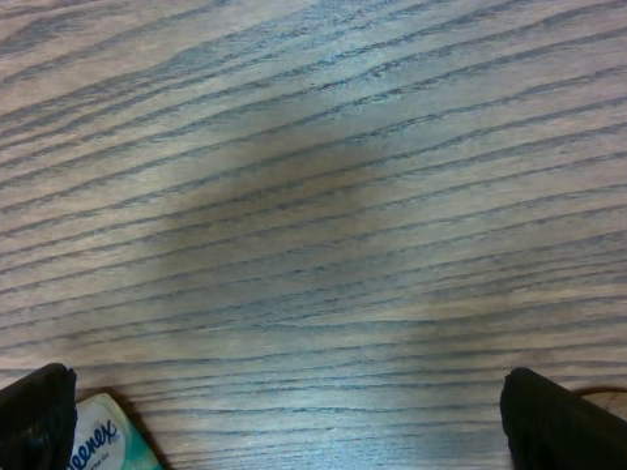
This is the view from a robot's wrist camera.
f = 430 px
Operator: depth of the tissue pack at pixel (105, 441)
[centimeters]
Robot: Close to 14.7 cm.
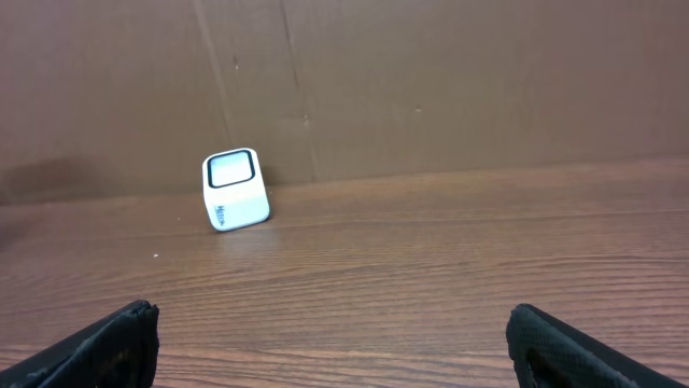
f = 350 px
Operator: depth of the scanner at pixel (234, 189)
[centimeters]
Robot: Close to 51.9 cm.
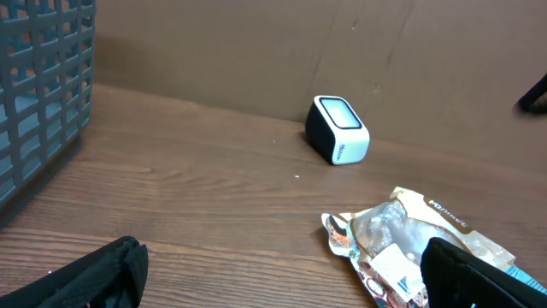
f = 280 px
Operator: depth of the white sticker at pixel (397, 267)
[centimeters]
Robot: Close to 28.8 cm.
